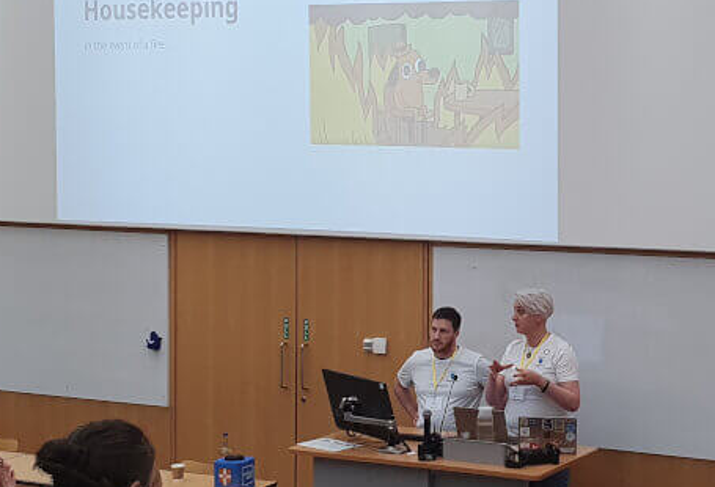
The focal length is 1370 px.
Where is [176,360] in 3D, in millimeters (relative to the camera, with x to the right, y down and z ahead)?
(-1172, 760, 8880)

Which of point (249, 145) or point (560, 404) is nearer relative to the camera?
point (560, 404)

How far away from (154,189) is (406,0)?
2.06 meters

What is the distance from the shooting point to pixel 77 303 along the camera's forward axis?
30.2 feet

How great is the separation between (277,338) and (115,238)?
1344 millimetres

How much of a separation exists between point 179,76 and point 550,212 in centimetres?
257

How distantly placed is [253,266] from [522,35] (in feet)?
7.38

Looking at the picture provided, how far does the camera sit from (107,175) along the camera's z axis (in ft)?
29.2

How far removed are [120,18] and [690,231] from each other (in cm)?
388

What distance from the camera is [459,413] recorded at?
687 cm

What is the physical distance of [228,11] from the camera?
845cm

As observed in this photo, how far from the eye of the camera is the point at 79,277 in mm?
9186

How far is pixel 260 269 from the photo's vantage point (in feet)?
28.1

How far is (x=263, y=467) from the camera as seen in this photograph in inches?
340

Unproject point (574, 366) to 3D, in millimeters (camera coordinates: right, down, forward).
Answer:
(1130, 643, 7140)

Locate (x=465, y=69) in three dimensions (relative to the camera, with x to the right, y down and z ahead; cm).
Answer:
(61, -98, 778)

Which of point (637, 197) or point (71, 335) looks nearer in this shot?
point (637, 197)

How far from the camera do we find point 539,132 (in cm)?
760

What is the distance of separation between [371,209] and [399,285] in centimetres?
48

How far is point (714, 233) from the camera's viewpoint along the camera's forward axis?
721cm

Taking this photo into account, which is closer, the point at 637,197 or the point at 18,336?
the point at 637,197
